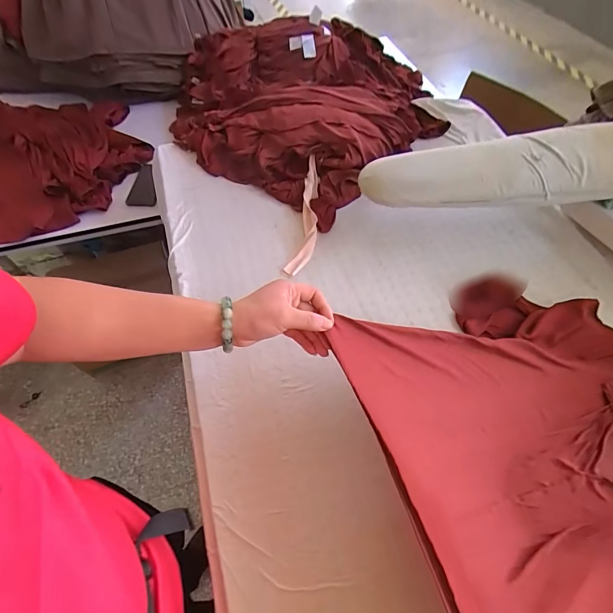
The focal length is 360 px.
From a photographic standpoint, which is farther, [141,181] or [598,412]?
[141,181]

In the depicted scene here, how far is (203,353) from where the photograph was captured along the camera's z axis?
0.62 m

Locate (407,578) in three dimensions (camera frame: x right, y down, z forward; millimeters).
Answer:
(127, 341, 448)

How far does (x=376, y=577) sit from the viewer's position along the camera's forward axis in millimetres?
452

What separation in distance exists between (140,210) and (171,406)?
83.8 centimetres

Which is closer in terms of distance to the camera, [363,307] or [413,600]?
[413,600]

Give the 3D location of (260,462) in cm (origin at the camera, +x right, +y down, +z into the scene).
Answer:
(-6.7, 23.0, 52.5)

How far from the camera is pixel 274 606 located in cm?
43.7

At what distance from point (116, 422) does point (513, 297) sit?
148.8 centimetres

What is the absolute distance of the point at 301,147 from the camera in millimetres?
827

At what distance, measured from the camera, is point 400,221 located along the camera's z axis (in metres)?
0.77

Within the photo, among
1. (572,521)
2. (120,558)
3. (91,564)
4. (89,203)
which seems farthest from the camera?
(89,203)

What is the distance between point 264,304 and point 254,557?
1.079ft

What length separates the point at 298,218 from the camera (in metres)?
0.78

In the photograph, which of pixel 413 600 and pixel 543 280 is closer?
pixel 413 600

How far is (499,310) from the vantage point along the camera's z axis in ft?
2.13

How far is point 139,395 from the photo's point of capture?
4.934ft

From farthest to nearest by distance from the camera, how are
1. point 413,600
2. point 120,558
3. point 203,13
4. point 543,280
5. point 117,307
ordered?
point 203,13, point 543,280, point 413,600, point 117,307, point 120,558

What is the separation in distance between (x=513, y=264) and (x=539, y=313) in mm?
129

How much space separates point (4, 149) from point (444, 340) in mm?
1336

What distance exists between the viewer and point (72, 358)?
0.40 meters

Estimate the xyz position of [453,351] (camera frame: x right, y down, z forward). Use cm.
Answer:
(22.3, 6.8, 54.2)

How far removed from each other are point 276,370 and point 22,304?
14.36 inches
